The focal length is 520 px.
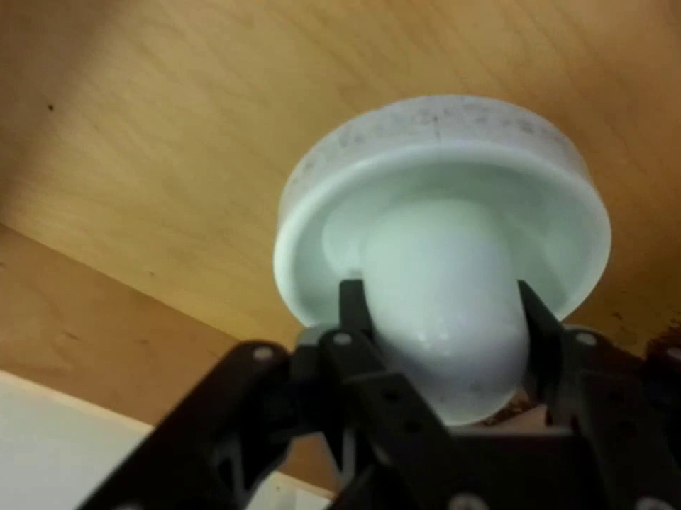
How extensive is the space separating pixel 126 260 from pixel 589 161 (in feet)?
0.972

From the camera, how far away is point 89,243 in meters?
0.340

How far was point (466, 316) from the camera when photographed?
0.133 metres

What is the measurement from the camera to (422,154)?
0.132 meters

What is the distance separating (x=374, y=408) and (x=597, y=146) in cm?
25.5

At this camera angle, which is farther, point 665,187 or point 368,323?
point 665,187

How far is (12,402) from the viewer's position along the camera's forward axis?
351 mm

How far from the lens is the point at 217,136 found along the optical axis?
0.286 m

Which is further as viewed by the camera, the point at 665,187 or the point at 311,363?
the point at 665,187

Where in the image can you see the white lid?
(438, 241)

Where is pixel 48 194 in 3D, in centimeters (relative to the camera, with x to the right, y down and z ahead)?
(-17.7, -3.7, 31.3)

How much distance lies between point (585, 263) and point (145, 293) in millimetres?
303

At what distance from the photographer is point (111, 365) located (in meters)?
0.325

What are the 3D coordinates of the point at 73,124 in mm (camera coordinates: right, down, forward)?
(-145, -71, 281)

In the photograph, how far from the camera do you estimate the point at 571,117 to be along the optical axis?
0.277 meters

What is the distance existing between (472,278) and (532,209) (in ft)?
0.104

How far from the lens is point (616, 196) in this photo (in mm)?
313

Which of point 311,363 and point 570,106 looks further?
point 570,106
